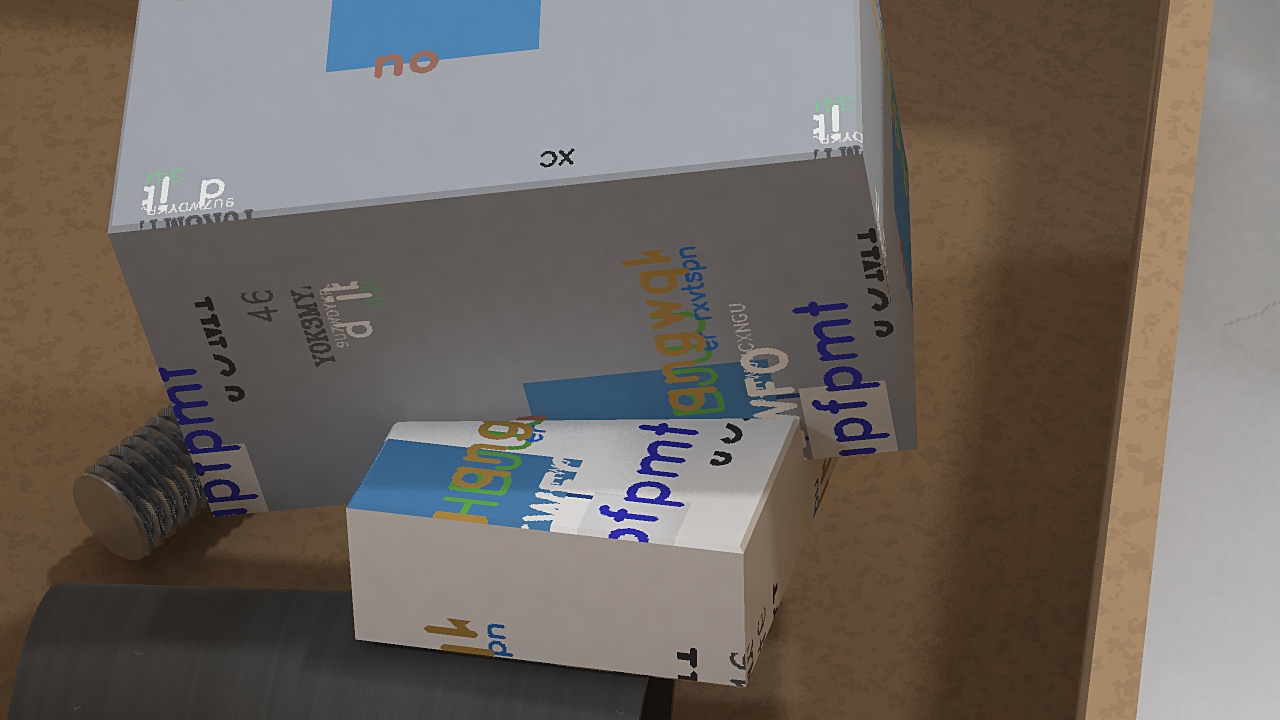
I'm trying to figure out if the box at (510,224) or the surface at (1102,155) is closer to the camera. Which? the box at (510,224)
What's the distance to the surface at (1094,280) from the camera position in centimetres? 87.5 cm
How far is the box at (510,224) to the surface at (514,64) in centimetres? 2.9 cm
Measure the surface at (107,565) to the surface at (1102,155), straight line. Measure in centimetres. 22.4 cm
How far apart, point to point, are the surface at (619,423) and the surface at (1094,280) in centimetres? 17.6 cm
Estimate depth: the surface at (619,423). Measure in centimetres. 72.8 cm
